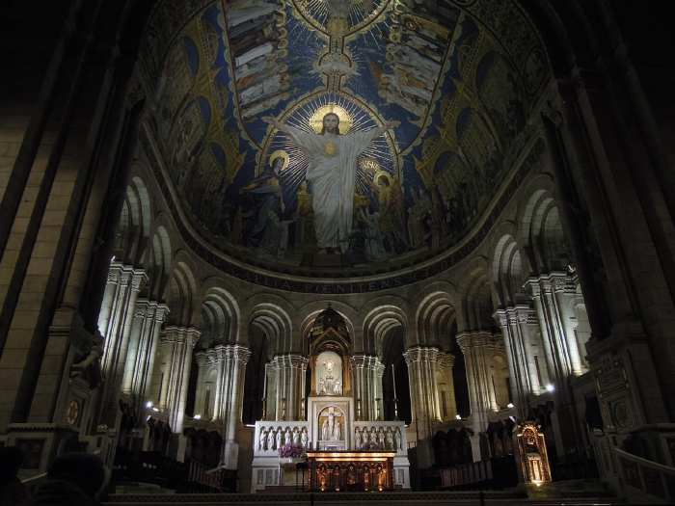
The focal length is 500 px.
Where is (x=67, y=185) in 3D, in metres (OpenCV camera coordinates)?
(-5.44, -1.36, 10.04)

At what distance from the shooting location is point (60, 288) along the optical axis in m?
9.50

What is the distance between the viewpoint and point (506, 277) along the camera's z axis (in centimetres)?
1978

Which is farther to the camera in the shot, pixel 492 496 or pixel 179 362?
pixel 179 362

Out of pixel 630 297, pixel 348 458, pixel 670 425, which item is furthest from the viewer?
pixel 348 458

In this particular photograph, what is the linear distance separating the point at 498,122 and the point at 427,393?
38.9 feet

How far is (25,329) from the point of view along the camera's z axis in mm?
8742

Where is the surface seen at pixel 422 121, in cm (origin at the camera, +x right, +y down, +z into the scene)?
(383, -589, 2242)

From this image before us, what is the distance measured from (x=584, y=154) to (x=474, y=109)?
8077 mm

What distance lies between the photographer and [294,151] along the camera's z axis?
2433 cm

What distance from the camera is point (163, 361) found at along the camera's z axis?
20.1 metres

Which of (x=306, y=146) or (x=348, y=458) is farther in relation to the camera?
(x=306, y=146)

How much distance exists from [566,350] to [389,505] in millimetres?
9293

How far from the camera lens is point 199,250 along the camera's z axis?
21.5 meters

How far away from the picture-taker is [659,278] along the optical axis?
33.9 feet

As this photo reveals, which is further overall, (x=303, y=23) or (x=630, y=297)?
(x=303, y=23)

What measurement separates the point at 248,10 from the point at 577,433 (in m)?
17.4

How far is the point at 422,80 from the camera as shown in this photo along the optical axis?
2077 centimetres

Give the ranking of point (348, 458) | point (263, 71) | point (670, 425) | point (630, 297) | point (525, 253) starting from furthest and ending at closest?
1. point (263, 71)
2. point (525, 253)
3. point (348, 458)
4. point (630, 297)
5. point (670, 425)

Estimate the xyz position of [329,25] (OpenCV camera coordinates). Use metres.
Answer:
(-0.33, -9.04, 19.84)

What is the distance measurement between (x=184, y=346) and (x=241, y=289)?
4.10m

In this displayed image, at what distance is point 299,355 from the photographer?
23.3 m

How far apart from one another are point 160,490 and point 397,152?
17532 mm
